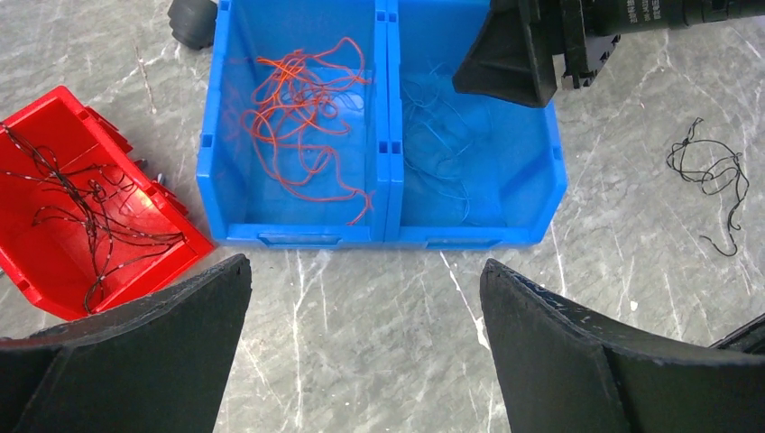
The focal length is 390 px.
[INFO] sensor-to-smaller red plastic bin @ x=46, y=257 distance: 33.2 centimetres
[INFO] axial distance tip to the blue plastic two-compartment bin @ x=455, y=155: 26.1 centimetres
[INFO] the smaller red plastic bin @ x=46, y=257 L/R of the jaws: left
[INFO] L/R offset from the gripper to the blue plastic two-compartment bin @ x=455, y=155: 8.8 centimetres to the right
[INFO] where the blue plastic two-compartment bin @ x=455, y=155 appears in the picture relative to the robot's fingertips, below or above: above
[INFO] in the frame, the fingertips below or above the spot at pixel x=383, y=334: above
